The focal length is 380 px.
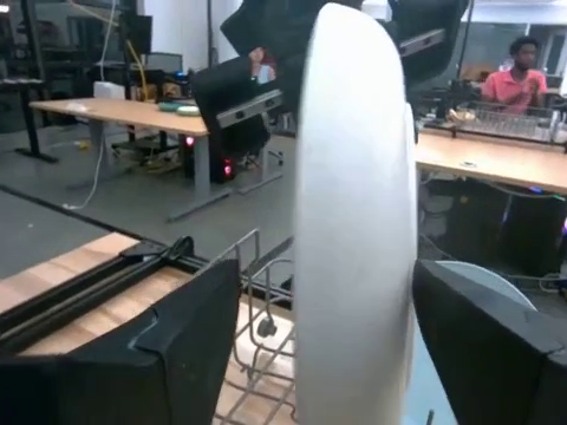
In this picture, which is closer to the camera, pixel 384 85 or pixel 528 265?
pixel 384 85

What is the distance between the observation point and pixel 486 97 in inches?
101.43

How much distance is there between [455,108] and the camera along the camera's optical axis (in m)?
2.60

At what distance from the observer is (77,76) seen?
12.532ft

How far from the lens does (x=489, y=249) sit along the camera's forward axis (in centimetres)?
219.3

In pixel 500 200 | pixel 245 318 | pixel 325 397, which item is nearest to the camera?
pixel 325 397

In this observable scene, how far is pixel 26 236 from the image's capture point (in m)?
2.57

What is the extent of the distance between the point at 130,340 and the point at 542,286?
2.63m

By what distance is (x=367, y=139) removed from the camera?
0.304 ft

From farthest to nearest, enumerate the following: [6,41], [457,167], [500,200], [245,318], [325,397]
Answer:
1. [6,41]
2. [500,200]
3. [457,167]
4. [245,318]
5. [325,397]

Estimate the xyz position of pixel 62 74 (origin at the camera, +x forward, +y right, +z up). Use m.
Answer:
(3.783, -2.121, 1.322)

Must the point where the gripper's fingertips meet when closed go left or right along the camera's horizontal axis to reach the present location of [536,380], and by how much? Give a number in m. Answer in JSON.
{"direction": "right", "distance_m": 0.024}

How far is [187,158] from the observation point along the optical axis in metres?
3.75

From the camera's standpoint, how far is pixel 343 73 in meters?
0.10

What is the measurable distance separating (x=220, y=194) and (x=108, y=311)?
2.71m

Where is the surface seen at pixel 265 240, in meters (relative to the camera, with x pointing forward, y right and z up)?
(2.631, -0.119, -0.187)

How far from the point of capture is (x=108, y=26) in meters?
3.70

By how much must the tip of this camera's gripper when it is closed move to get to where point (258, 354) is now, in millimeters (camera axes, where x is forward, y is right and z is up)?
(381, -47, -161)

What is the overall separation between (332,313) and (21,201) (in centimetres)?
365.7

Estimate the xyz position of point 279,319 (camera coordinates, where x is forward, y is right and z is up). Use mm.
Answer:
(557, -5, -153)

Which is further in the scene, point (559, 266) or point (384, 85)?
point (559, 266)

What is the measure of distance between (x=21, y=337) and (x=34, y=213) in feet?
9.26

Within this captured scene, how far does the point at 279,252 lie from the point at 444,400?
2.14 m

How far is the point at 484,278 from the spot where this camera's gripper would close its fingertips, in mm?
346

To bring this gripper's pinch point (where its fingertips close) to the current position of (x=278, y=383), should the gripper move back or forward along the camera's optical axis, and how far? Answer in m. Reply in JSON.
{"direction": "forward", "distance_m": 0.345}

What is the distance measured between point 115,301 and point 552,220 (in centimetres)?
236.2
